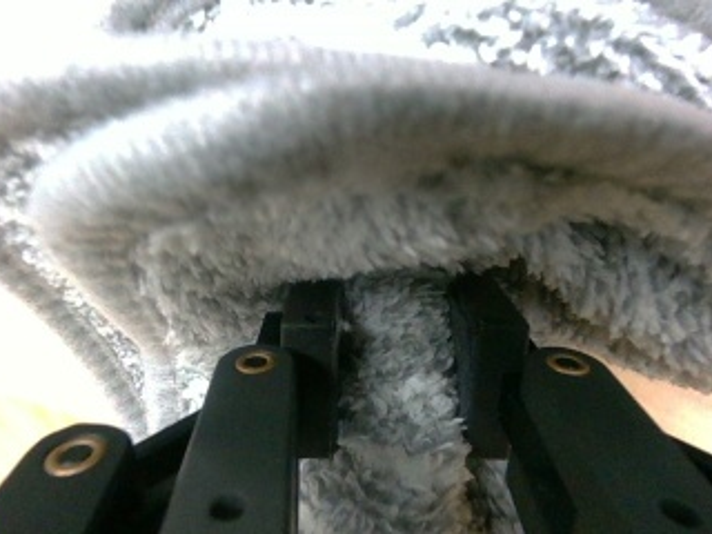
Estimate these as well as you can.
**Verify: point (83, 74) has smaller depth from the camera than point (58, 274). (yes/no)**
yes

**How far away does point (668, 174) sit from the point where this was shot? A rough figure will do.**
74mm

**Q: distance between point (664, 56) and point (30, 119)? A rough figure will do.**
100mm

**how far away is point (544, 54) from the camera in this shot
A rough figure will do.**
71mm

**Range to point (30, 119)? A rough figure will do.**
78mm

**I want to know how far point (664, 56) is from the camera. A rough figure will do.**
72mm

**Find the distance between point (557, 190) and the camera. A rough figure will do.**
78mm

